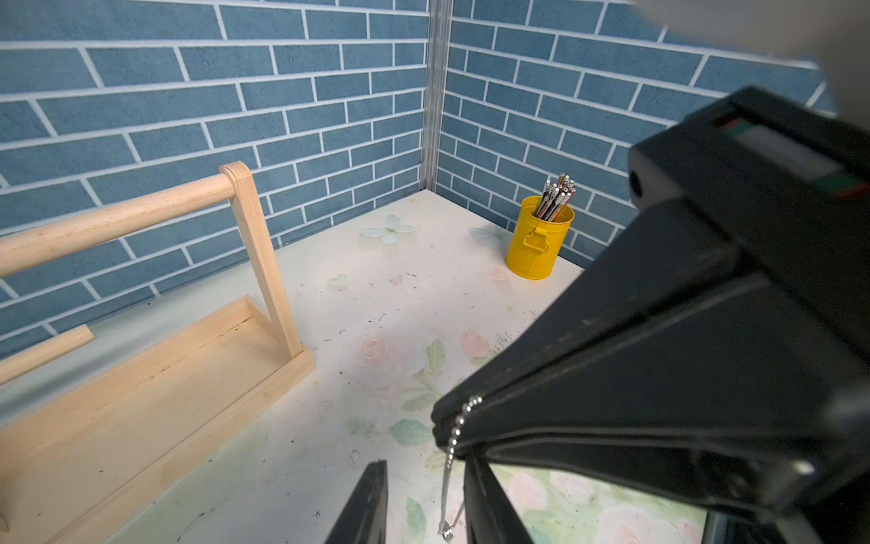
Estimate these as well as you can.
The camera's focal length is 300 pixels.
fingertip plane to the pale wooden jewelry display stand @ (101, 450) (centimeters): 15.2
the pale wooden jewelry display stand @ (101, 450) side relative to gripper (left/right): left
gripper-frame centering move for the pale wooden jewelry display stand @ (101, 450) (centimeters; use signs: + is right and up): [-34.0, -19.3]
